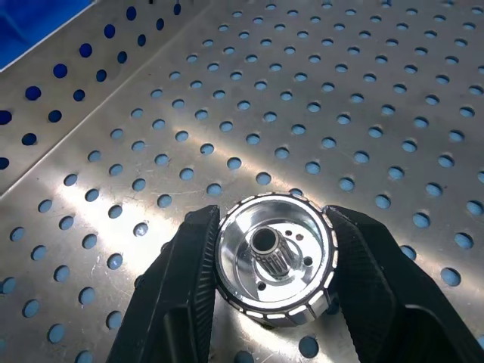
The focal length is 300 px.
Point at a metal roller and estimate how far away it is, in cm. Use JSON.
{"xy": [274, 257], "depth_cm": 8.6}
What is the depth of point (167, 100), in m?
0.165
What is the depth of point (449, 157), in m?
0.135
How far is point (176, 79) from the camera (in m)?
0.172
